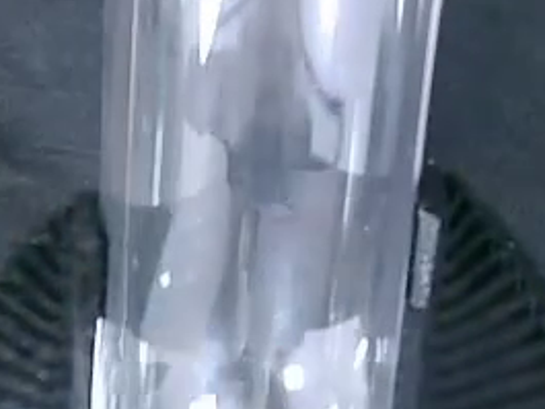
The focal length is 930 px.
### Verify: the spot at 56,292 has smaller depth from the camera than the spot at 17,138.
yes

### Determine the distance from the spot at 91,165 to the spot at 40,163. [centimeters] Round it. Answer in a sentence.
My estimate is 1 cm.

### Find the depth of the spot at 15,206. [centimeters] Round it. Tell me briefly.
19 cm, roughly.

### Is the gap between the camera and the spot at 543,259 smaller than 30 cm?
yes

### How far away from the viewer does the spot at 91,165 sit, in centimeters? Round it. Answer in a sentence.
It's 18 cm away.

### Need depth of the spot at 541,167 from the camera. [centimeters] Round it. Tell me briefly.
Roughly 17 cm from the viewpoint.

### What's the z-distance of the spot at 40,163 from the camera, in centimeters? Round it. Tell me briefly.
Somewhere near 18 cm.

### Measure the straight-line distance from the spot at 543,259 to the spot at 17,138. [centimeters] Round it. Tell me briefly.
About 11 cm.

